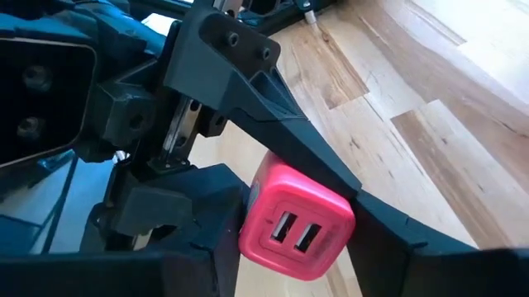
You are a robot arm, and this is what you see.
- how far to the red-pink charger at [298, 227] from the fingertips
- The fingertips are 28 mm from the red-pink charger at [298, 227].
